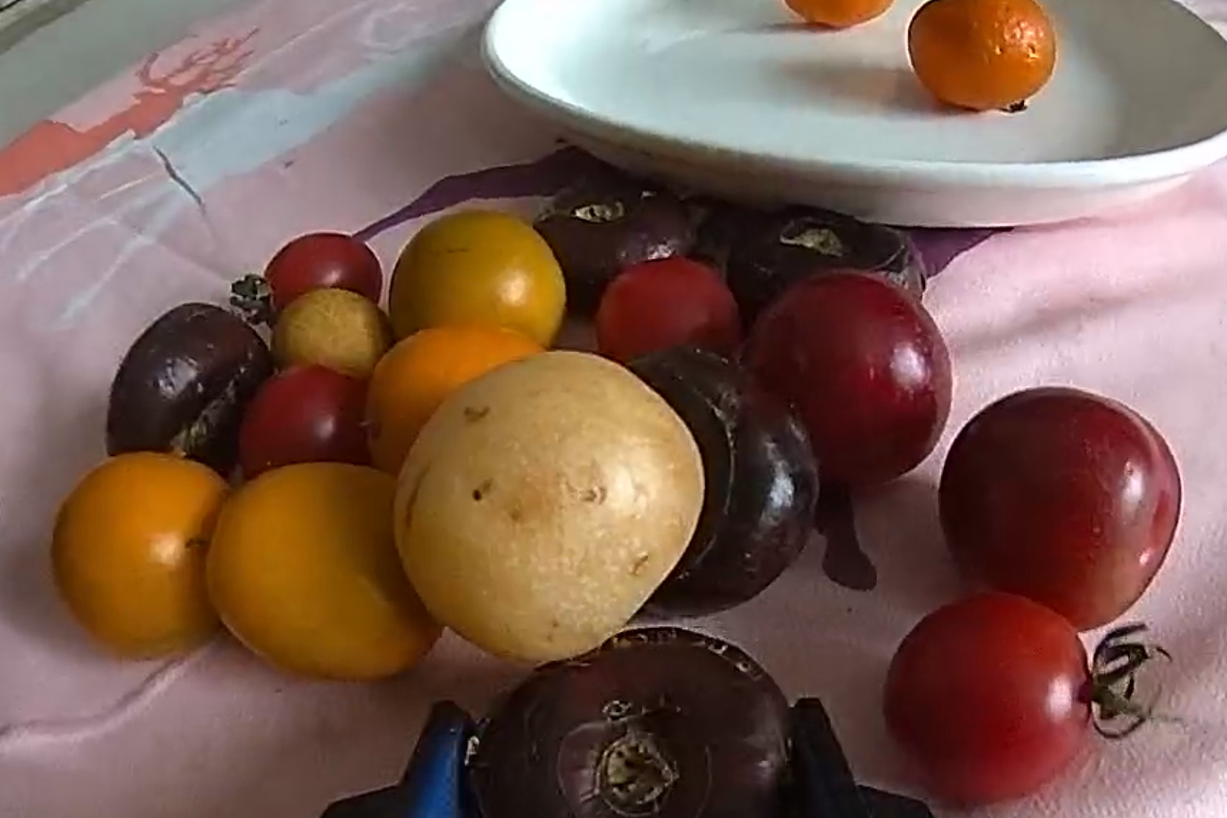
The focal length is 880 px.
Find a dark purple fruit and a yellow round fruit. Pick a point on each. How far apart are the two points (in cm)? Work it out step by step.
Dark purple fruit: pixel (632, 781), depth: about 10.7 cm
Yellow round fruit: pixel (547, 502), depth: about 10.5 cm
Gap across the image: about 3.7 cm
Depth gap = 10.7 - 10.5 = 0.2 cm
Distance = sqrt(gap across the image^2 + depth gap^2) = sqrt(3.7^2 + 0.2^2) = 3.7 cm
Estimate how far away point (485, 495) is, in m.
0.106
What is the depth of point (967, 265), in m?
0.202
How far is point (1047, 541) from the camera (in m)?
0.118
